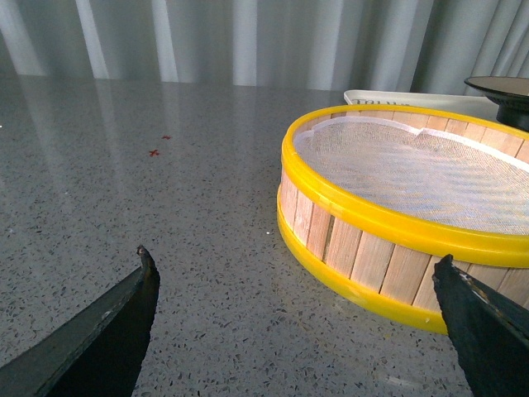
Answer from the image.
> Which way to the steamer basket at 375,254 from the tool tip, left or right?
right
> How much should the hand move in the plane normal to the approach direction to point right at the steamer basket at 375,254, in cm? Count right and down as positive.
(5.2, 4.4)
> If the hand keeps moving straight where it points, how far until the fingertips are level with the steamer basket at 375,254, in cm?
6.4
